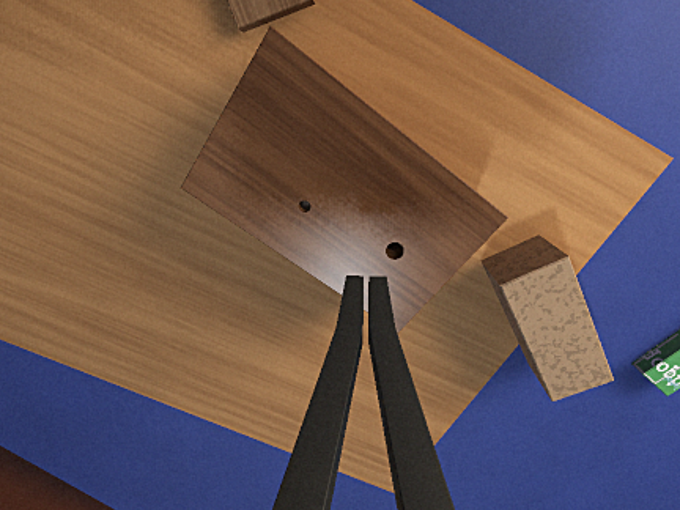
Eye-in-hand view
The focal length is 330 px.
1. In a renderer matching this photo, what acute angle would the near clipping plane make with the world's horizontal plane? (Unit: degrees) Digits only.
24
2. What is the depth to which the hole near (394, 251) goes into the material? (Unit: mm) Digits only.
13
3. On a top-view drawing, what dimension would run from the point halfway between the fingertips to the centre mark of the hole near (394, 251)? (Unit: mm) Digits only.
14
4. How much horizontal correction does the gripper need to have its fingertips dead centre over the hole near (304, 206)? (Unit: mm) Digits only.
36
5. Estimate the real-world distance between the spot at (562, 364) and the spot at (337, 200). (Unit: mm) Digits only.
172
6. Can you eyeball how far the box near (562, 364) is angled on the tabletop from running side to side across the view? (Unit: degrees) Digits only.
60
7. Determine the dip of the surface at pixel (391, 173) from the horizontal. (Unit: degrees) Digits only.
0
